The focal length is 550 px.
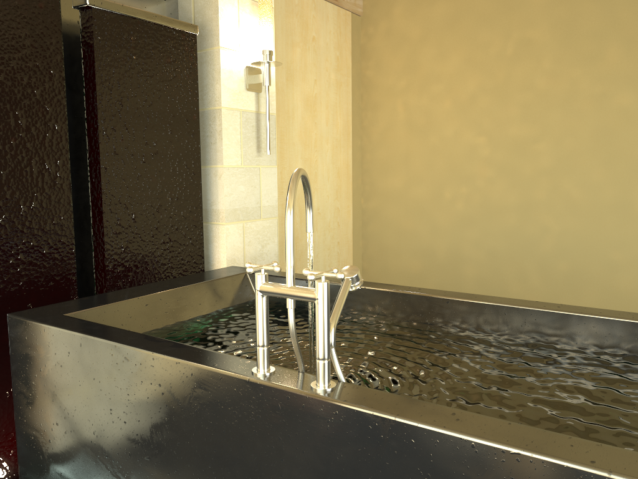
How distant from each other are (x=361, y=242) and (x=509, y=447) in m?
4.02

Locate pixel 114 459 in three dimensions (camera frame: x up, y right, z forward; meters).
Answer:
(-0.63, -0.57, 1.54)

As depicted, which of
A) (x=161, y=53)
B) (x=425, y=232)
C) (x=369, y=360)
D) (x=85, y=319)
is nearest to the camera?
(x=369, y=360)

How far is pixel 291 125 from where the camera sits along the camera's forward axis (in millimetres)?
3971

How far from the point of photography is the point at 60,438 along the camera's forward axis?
169 cm

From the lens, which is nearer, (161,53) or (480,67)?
(161,53)

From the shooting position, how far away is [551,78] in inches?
154

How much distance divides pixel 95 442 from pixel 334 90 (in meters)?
3.40

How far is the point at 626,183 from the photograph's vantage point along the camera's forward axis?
372 cm

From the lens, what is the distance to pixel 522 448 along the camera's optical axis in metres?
0.90

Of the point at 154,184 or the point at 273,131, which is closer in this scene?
the point at 154,184

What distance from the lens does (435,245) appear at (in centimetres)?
453

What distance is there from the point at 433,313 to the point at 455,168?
258 centimetres

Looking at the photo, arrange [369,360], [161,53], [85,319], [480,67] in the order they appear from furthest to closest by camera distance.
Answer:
[480,67]
[161,53]
[85,319]
[369,360]

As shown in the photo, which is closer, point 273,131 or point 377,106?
point 273,131

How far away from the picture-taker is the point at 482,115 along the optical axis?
422 cm

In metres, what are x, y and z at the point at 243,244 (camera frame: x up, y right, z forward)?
(-0.07, -0.42, 3.12)

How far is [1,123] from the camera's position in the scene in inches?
79.6

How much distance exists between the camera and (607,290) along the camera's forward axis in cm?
384

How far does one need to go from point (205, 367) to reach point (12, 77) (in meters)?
1.45

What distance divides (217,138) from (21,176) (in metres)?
1.09

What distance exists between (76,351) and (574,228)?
3447 millimetres

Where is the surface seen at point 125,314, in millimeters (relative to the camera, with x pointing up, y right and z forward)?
(-295, -684, 1953)
